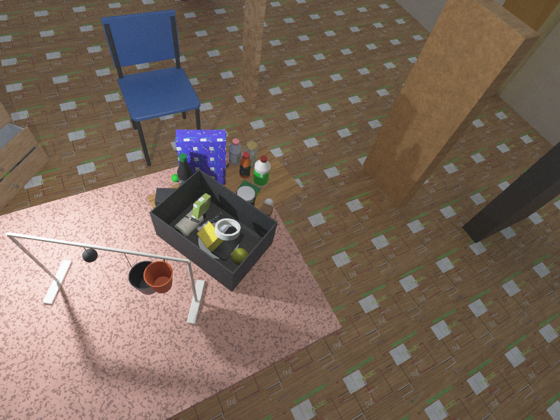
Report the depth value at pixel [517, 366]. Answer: roughly 211 centimeters
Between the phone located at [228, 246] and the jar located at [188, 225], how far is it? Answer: roughly 17 centimeters
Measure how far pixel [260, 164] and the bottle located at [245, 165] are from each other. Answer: roughly 8 centimeters
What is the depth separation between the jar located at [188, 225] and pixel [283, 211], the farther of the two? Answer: roughly 111 centimeters
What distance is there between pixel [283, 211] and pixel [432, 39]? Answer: roughly 135 centimeters
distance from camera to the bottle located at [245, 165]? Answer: roughly 153 centimeters
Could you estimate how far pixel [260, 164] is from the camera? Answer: roughly 149 centimeters
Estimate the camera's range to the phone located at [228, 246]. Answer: roughly 137 centimeters
